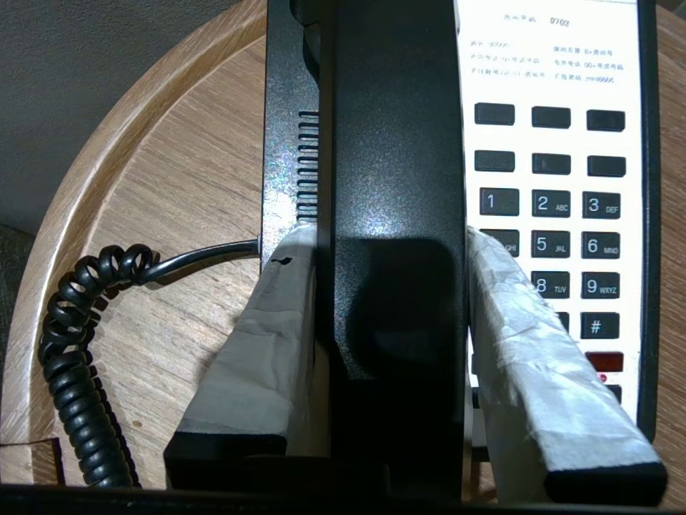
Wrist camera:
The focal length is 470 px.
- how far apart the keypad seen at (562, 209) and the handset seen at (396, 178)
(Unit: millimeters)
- Approx. 99 millimeters
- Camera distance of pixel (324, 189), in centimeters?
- Approx. 10.2 centimeters
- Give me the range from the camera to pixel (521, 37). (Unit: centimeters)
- Approx. 17.3 centimeters
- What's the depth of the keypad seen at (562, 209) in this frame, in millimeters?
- Approx. 170 millimeters
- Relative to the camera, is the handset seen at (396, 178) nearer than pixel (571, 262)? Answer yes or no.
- Yes
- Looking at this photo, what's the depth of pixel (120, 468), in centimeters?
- Approx. 17.8 centimeters
